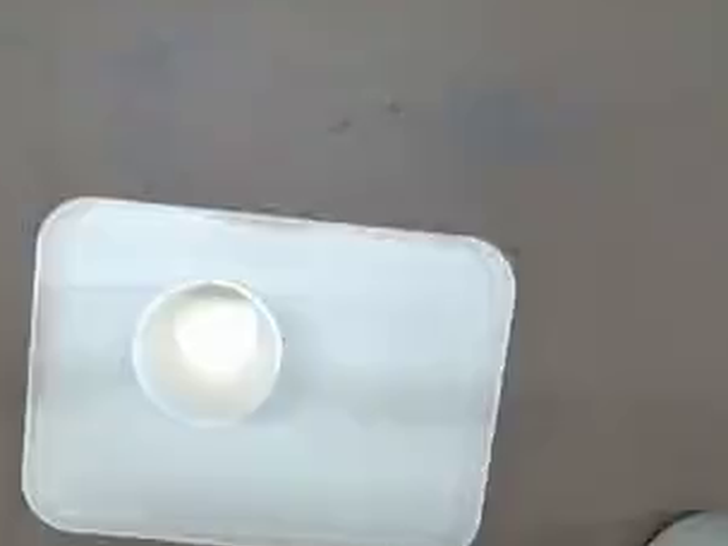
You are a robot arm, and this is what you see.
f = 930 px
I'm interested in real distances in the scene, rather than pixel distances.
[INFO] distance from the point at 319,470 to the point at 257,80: 253mm
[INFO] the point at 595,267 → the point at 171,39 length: 305mm
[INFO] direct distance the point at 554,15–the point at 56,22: 307mm
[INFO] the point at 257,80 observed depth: 585mm
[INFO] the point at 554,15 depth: 605mm
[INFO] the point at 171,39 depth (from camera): 577mm
